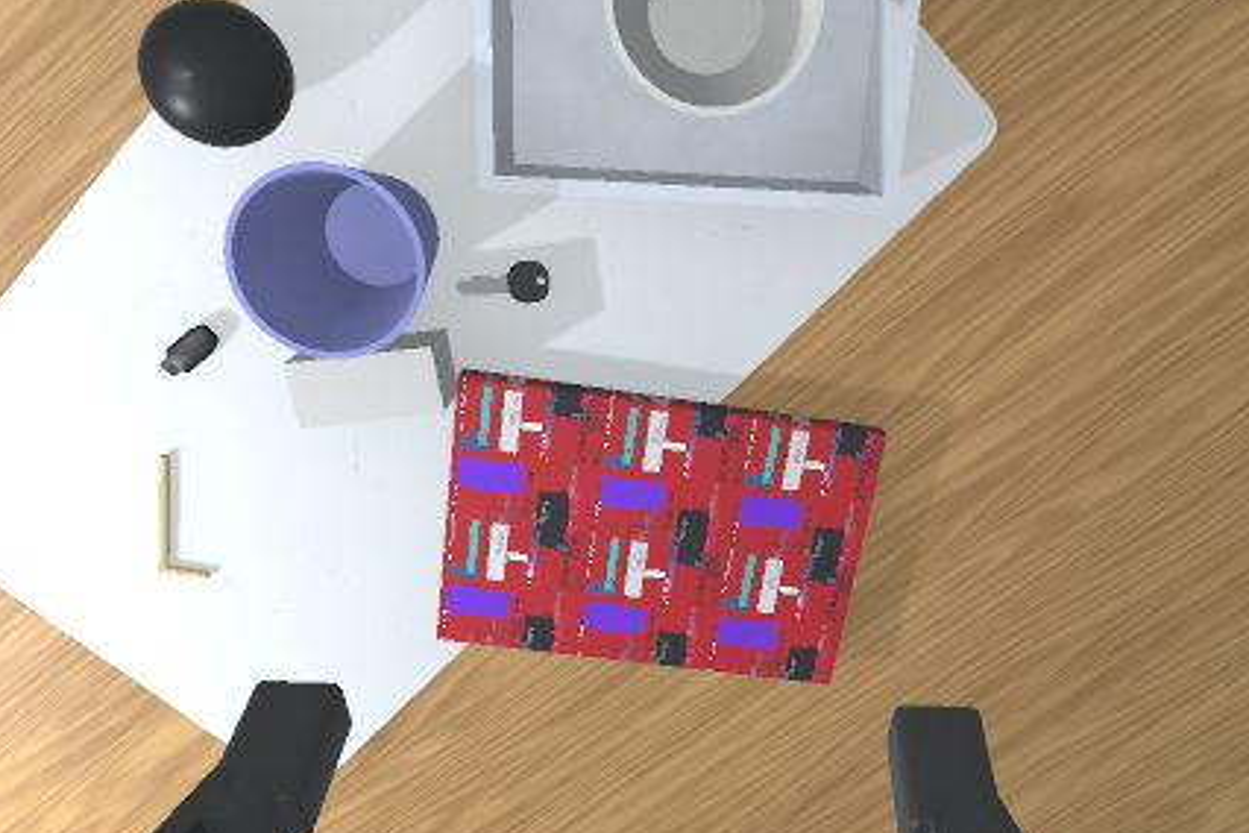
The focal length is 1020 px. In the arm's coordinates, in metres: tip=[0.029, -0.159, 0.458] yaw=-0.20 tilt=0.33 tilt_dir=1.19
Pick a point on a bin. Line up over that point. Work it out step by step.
Bin: at (567, 60)
Where the gripper would land: (651, 240)
Offset right in the image ~ -0.037 m
Offset up in the image ~ 0.076 m
Image right, in the arm's axes = (cos(yaw), sin(yaw)) = (cos(-0.20), sin(-0.20)) = (0.980, -0.199)
Image up, in the arm's axes = (-sin(yaw), cos(yaw)) = (0.199, 0.980)
Move = offset right * image right + offset up * image up = -0.037 * (0.980, -0.199) + 0.076 * (0.199, 0.980) = (-0.021, 0.082) m
Goal = tip + move = (0.029, -0.159) + (-0.021, 0.082) = (0.008, -0.077) m
Length of the move = sqrt((-0.021)**2 + 0.082**2) = 0.085 m
Lined up before moving (within 0.02 m)? 0.085 >= 0.02, so no
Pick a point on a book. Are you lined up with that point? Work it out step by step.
Book: at (652, 526)
Where the gripper would land: (651, 240)
Offset right in the image ~ 0.004 m
Offset up in the image ~ -0.139 m
Image right, in the arm's axes = (cos(yaw), sin(yaw)) = (cos(-0.20), sin(-0.20)) = (0.980, -0.199)
Image up, in the arm's axes = (-sin(yaw), cos(yaw)) = (0.199, 0.980)
Move = offset right * image right + offset up * image up = 0.004 * (0.980, -0.199) + (-0.139) * (0.199, 0.980) = (-0.024, -0.137) m
Goal = tip + move = (0.029, -0.159) + (-0.024, -0.137) = (0.005, -0.296) m
Length of the move = sqrt((-0.024)**2 + (-0.137)**2) = 0.139 m
Lined up (within 0.02 m)? 0.139 >= 0.02, so no
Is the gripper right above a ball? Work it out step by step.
Ball: at (215, 71)
Where the gripper would land: (651, 240)
Offset right in the image ~ -0.164 m
Offset up in the image ~ 0.066 m
Image right, in the arm's axes = (cos(yaw), sin(yaw)) = (cos(-0.20), sin(-0.20)) = (0.980, -0.199)
Image up, in the arm's axes = (-sin(yaw), cos(yaw)) = (0.199, 0.980)
Move = offset right * image right + offset up * image up = -0.164 * (0.980, -0.199) + 0.066 * (0.199, 0.980) = (-0.148, 0.097) m
Goal = tip + move = (0.029, -0.159) + (-0.148, 0.097) = (-0.119, -0.062) m
Length of the move = sqrt((-0.148)**2 + 0.097**2) = 0.177 m
Lined up (within 0.02 m)? 0.177 >= 0.02, so no
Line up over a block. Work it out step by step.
Block: at (373, 382)
Where the gripper would land: (651, 240)
Offset right in the image ~ -0.120 m
Offset up in the image ~ -0.061 m
Image right, in the arm's axes = (cos(yaw), sin(yaw)) = (cos(-0.20), sin(-0.20)) = (0.980, -0.199)
Image up, in the arm's axes = (-sin(yaw), cos(yaw)) = (0.199, 0.980)
Move = offset right * image right + offset up * image up = -0.120 * (0.980, -0.199) + (-0.061) * (0.199, 0.980) = (-0.130, -0.036) m
Goal = tip + move = (0.029, -0.159) + (-0.130, -0.036) = (-0.101, -0.195) m
Length of the move = sqrt((-0.130)**2 + (-0.036)**2) = 0.135 m
Lined up before moving (within 0.02 m)? 0.135 >= 0.02, so no
